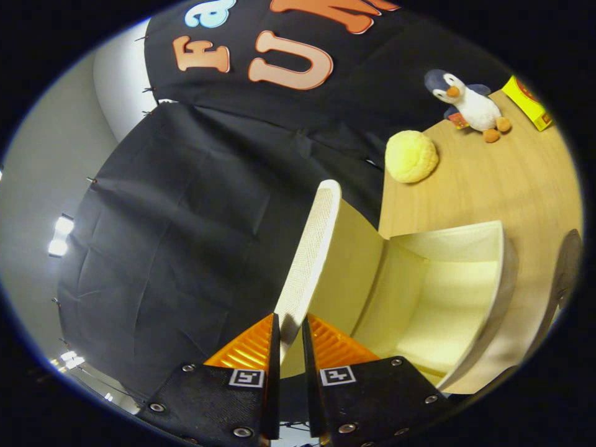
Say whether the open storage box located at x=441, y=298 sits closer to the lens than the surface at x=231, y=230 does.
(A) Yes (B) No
A
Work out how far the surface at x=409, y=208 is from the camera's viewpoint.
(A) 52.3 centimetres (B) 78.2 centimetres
A
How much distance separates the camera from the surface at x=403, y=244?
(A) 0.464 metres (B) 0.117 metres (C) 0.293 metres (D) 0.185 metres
C
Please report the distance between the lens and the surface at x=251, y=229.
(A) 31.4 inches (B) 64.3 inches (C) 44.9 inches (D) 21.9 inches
A
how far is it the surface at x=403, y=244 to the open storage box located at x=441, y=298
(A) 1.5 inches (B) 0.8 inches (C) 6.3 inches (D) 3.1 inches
C
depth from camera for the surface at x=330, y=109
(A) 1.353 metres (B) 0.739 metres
B
